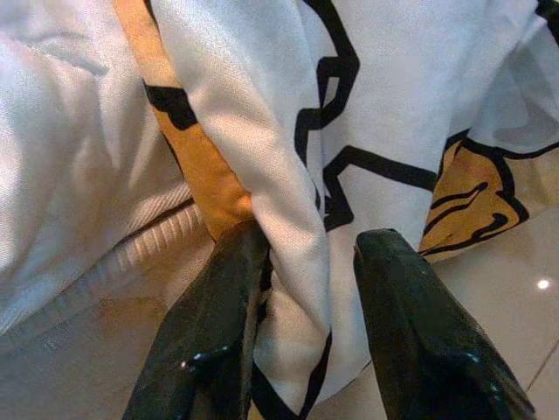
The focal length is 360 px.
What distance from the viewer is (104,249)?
0.330 feet

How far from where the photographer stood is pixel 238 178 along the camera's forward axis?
0.299 ft

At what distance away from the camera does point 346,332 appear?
11.9 cm

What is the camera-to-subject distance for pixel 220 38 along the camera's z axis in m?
0.08

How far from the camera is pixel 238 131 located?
3.27 inches

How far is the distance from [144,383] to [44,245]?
0.04 m

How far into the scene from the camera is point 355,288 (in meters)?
0.12

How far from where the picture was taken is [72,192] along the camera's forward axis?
0.08 meters

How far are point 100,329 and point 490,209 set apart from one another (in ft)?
0.76

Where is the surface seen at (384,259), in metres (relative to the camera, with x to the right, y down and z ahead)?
(0.024, 0.012, 0.084)

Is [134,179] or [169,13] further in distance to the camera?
[134,179]

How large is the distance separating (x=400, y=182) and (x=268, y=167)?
0.06 meters

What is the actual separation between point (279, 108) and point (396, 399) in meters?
0.07

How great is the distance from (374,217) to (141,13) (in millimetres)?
91

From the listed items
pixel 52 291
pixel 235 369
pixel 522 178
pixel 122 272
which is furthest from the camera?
pixel 522 178

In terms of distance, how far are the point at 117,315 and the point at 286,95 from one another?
0.09 meters

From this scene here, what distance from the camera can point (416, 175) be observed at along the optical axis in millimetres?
120

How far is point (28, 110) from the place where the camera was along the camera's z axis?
0.246ft

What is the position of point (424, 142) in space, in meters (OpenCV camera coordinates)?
(0.046, -0.022, 0.116)

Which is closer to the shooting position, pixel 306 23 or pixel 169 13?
pixel 169 13

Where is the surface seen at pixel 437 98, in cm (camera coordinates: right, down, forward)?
(4.9, -3.5, 11.2)

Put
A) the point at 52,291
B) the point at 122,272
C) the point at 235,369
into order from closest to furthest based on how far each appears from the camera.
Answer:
the point at 235,369
the point at 52,291
the point at 122,272
